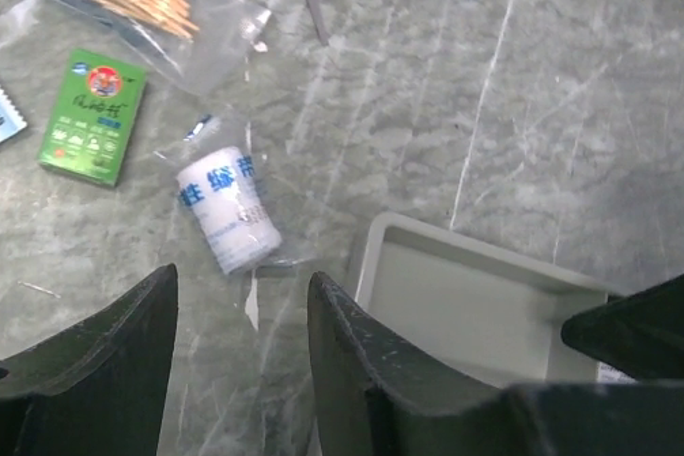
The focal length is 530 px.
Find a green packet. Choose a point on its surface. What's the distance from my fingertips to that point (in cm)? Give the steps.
Where the fingertips would meet: pixel (242, 281), depth ≈ 14.9 cm
Green packet: pixel (89, 132), depth ≈ 24.5 cm
Ahead = object depth - fingertip depth = 24.5 - 14.9 = 9.6 cm
Right of the fingertips ≈ -7.4 cm
Down from the fingertips ≈ -5.7 cm
Total distance = √(ahead² + right² + down²) = √(9.6² + (-7.4)² + (-5.7)²) = 13.4 cm
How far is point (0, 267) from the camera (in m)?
0.24
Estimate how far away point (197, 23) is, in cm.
28.2
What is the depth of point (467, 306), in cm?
30.6
